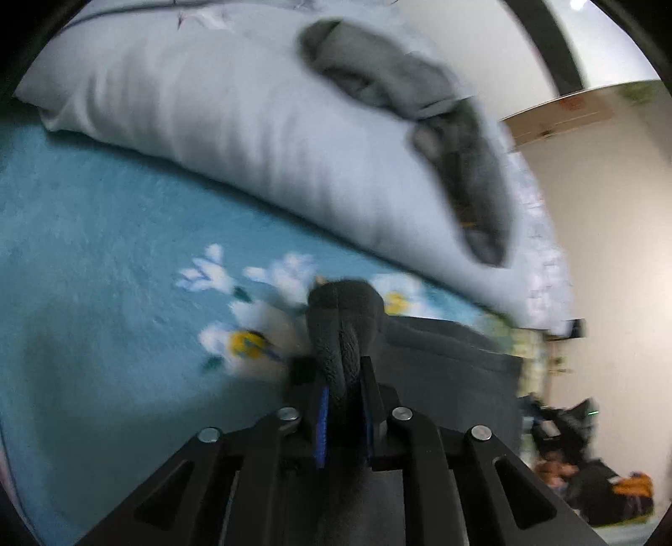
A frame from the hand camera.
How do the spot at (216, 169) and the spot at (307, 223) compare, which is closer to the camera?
spot at (216, 169)

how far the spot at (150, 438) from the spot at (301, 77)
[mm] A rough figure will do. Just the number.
318

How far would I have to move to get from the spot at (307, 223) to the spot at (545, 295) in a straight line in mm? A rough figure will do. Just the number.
812

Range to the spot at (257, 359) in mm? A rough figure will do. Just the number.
168

